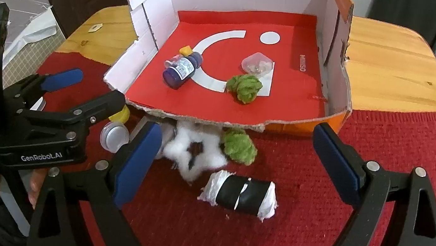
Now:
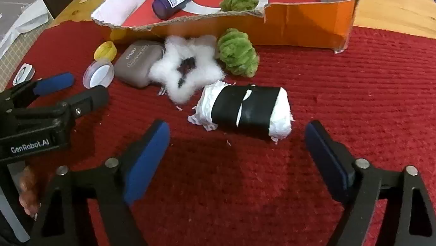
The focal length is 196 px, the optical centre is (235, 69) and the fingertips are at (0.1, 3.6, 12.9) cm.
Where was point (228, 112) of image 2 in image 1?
[228, 200]
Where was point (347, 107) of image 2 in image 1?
[324, 193]
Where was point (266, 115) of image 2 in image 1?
[257, 205]
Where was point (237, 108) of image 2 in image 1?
[235, 198]
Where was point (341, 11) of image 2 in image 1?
[333, 122]
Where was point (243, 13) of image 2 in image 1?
[245, 127]
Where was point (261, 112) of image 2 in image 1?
[253, 202]
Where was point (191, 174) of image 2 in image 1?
[197, 234]
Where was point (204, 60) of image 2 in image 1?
[211, 148]
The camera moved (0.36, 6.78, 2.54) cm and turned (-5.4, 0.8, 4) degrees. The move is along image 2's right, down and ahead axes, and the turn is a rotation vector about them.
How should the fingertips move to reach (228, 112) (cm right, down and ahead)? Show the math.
Same point in image 1: (228, 200)
Lens distortion: too large to triangulate
Depth by eye ≈ 11.7 cm
Right of the camera = (x - centre x) · depth / focal length = (228 - 235) · 11.7 / 196 = -0.4 cm
Down from the camera = (y - centre y) · depth / focal length = (112 - 69) · 11.7 / 196 = 2.6 cm
From the fingertips = (right, down, depth) - fingertips = (-0.4, 2.6, 11.7) - (0.1, 3.6, 12.9) = (-0.5, -1.0, -1.2) cm
Would closing now pinch that exact spot? maybe
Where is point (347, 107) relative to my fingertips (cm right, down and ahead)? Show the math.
Same point in image 1: (324, 193)
Lens distortion: too large to triangulate
Depth by eye ≈ 12.7 cm
Right of the camera ≈ 8.4 cm
Down from the camera ≈ 2.8 cm
From the fingertips = (right, down, depth) - fingertips = (8.4, 2.8, 12.7) - (0.1, 3.6, 12.9) = (8.3, -0.8, -0.2) cm
Would closing now pinch that exact spot? no
